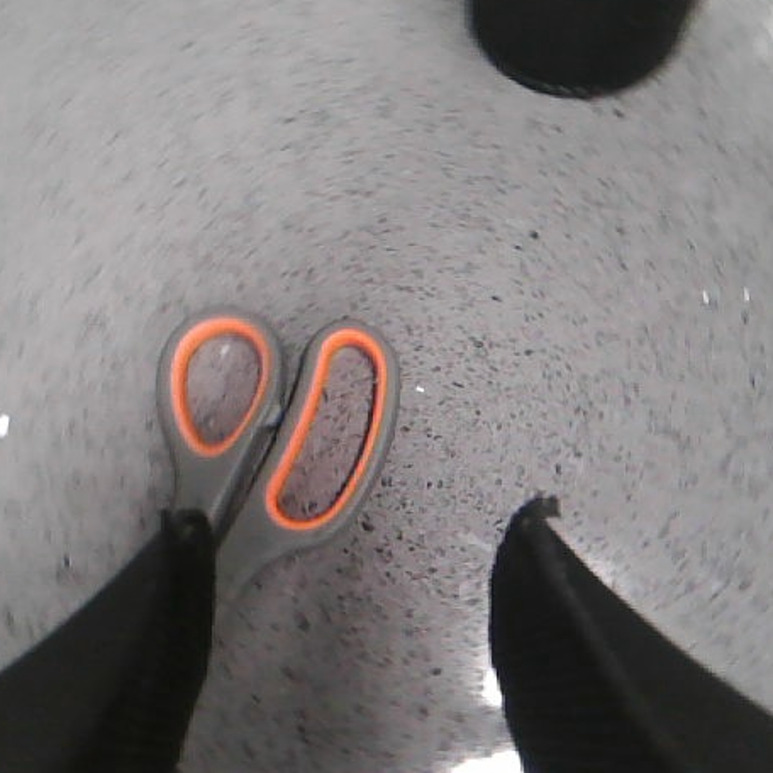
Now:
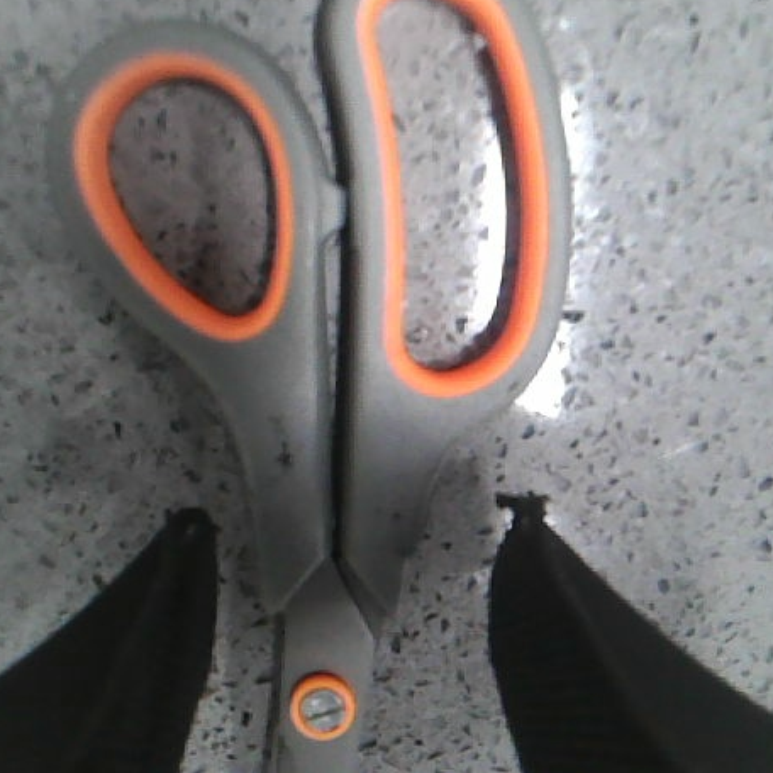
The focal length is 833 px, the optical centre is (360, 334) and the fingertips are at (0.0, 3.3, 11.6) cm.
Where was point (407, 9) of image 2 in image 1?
[352, 352]
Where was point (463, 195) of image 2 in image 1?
[340, 443]
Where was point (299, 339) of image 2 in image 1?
[229, 466]
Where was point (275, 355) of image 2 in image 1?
[214, 468]
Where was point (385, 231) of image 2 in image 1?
[293, 436]
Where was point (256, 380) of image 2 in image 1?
[200, 477]
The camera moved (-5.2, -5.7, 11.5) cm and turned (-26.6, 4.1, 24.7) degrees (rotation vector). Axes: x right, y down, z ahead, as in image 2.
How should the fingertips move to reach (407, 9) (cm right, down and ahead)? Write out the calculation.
Same point in image 1: (352, 352)
Lens distortion: small
Without the rotation = (352, 352) rotated by (26.6, -4.1, -24.7) degrees = (209, -32)
Parallax in x = 209 − 407 = -198 px
Pixels from centre = 209 − 360 = -151 px
Depth = (focal length × move right − pixels from centre × move ahead) / parallax = (833 × (-5.2) − (-151) × 11.5) / (-198) = (-4331.6 − (-1736.5)) / (-198) = -2595.1 / (-198) = 13.1 cm
Right of the camera = (x − centre x) × depth / focal length = (407 − 360) × 13.1 / 833 = 0.7 cm
Down from the camera = (y − centre y) × depth / focal length = (9 − 334) × 13.1 / 833 = -5.1 cm
Offset = (right, down, depth) − fingertips = (0.7, -5.1, 13.1) − (0.0, 3.3, 11.6) = (0.7, -8.4, 1.5) cm
Would the fingertips close on that exact spot? no
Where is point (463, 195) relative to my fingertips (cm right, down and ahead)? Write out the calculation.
Same point in image 1: (340, 443)
Lens distortion: small
Without the rotation = (340, 443) rotated by (26.6, -4.1, -24.7) degrees = (242, 69)
Parallax in x = 242 − 463 = -221 px
Pixels from centre = 242 − 360 = -118 px
Depth = (focal length × move right − pixels from centre × move ahead) / parallax = (833 × (-5.2) − (-118) × 11.5) / (-221) = (-4331.6 − (-1357)) / (-221) = -2974.6 / (-221) = 13.5 cm
Right of the camera = (x − centre x) × depth / focal length = (463 − 360) × 13.5 / 833 = 1.7 cm
Down from the camera = (y − centre y) × depth / focal length = (195 − 334) × 13.5 / 833 = -2.3 cm
Offset = (right, down, depth) − fingertips = (1.7, -2.3, 13.5) − (0.0, 3.3, 11.6) = (1.7, -5.6, 1.9) cm
Would the fingertips close on that exact spot? no
